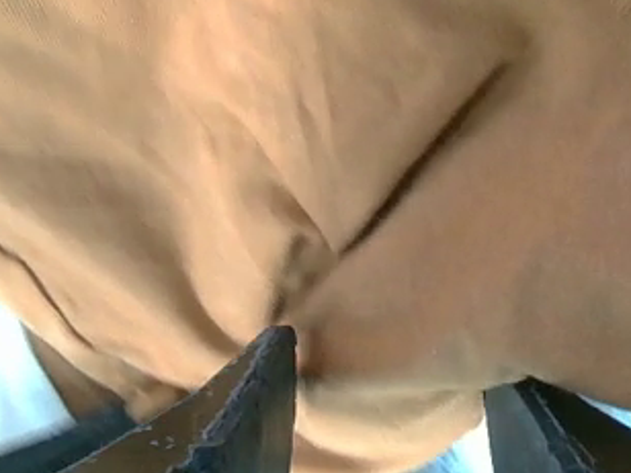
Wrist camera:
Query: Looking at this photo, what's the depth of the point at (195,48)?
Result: 13.3 cm
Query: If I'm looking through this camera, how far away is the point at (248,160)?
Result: 14.0 cm
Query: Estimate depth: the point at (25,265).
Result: 17.5 cm
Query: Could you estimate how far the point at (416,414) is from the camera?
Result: 14.6 cm
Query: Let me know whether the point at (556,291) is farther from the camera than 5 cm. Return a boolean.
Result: True
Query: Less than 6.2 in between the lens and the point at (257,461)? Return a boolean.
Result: True
